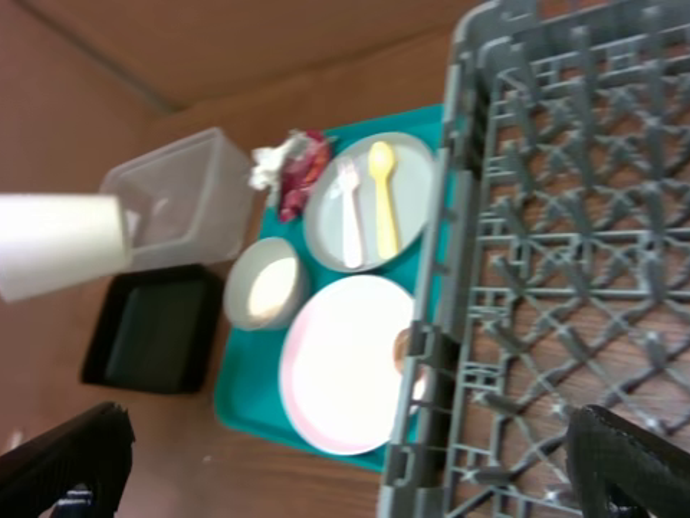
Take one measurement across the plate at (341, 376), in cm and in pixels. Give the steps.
Actual size ≈ 18.6 cm
Edges: (327, 451), (356, 276)
Apparent size = √((356 − 327)² + (451 − 276)²) = 177 px
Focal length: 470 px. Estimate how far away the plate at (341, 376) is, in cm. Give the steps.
Distance = focal length × actual size / apparent size = 470 × 18.6 / 177 = 49.4 cm
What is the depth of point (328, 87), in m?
0.730
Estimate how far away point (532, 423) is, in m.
0.380
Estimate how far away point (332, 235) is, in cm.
59.4
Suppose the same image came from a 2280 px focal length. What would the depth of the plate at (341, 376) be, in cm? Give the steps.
Distance = focal length × actual size / apparent size = 2280 × 18.6 / 177 = 239.6 cm
